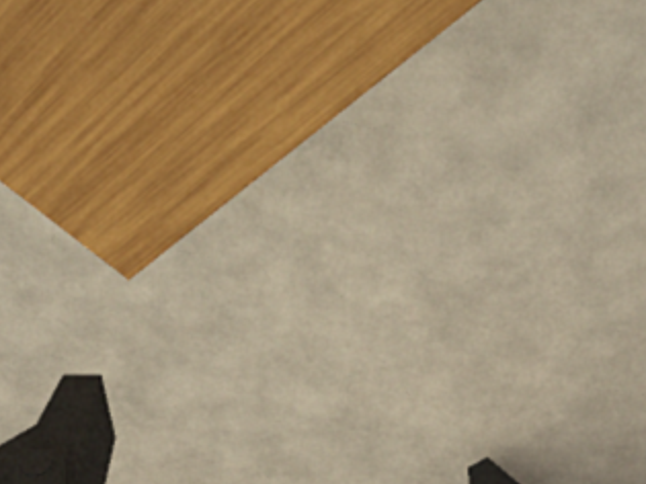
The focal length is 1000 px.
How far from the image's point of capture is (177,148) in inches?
17.75

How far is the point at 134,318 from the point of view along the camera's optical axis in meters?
1.323

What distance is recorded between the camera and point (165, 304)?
130.5cm

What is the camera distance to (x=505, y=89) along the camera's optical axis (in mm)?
1096

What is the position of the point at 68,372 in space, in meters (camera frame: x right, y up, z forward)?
(-0.356, -0.182, 1.389)

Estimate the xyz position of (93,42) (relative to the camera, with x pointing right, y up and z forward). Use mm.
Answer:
(-96, 83, 422)

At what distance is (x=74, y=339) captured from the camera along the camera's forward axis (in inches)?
53.17

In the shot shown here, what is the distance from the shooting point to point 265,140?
44.6 centimetres

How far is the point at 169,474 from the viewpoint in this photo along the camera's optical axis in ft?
4.956

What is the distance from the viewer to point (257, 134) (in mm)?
444

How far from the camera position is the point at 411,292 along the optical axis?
1.272m
